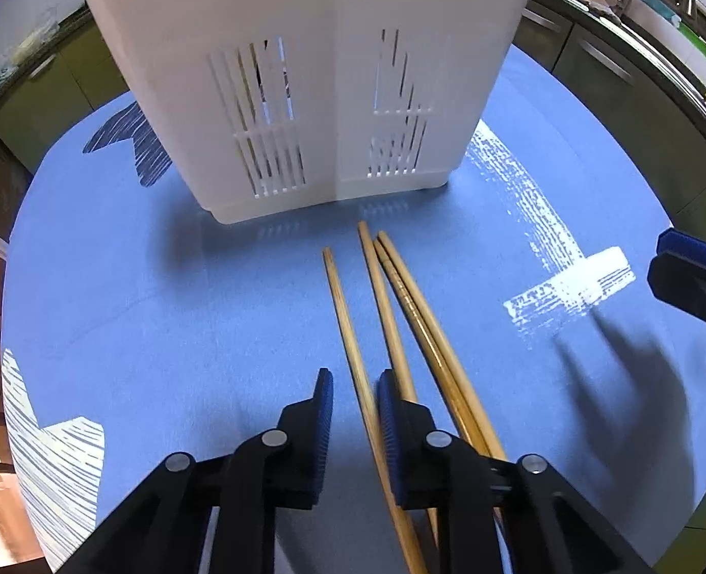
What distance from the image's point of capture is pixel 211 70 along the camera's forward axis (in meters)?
0.07

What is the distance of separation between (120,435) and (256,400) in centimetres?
8.1

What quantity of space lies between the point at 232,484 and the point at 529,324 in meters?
0.14

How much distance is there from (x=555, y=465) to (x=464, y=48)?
183 mm

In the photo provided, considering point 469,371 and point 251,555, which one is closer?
point 251,555

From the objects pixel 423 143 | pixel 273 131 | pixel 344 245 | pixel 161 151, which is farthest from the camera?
pixel 161 151

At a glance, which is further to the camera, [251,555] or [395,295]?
[395,295]

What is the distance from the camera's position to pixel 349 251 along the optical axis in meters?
0.15

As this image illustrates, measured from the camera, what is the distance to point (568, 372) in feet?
0.42

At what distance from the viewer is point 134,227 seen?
0.16 metres

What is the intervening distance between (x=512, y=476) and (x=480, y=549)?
2.6 cm

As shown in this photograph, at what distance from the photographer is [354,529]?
0.10m

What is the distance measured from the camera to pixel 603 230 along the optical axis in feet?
0.54

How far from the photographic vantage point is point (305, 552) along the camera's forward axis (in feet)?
0.32

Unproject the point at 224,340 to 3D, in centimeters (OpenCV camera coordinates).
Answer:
(-5.9, 2.4, 13.3)

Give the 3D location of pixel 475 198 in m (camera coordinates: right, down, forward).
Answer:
(0.070, -0.051, 0.166)

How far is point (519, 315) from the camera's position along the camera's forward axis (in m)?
0.14

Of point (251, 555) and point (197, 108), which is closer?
point (251, 555)

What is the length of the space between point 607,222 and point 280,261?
8.66 inches

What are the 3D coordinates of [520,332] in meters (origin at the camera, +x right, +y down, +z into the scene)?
(0.082, 0.021, 0.137)

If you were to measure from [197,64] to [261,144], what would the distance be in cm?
4.4

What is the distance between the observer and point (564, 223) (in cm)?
16.3

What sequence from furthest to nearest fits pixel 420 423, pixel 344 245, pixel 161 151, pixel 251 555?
pixel 161 151 > pixel 344 245 > pixel 420 423 > pixel 251 555
